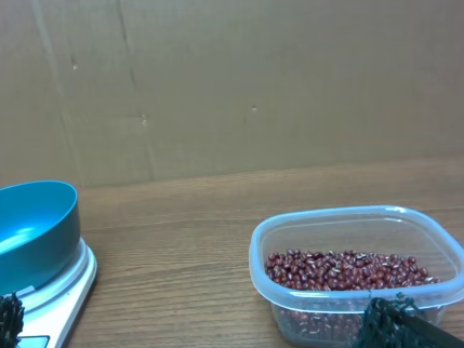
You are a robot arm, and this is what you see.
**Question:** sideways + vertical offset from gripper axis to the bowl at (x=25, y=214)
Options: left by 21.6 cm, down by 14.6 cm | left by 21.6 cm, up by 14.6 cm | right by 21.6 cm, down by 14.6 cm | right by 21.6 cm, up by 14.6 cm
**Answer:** left by 21.6 cm, down by 14.6 cm

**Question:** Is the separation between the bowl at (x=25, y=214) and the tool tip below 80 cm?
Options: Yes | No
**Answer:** Yes

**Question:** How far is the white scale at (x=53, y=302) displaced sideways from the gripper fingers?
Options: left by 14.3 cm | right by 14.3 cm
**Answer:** left by 14.3 cm

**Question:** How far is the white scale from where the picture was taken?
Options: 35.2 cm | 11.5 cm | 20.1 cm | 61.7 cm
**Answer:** 35.2 cm

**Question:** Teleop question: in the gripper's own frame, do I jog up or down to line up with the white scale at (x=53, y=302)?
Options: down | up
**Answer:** down

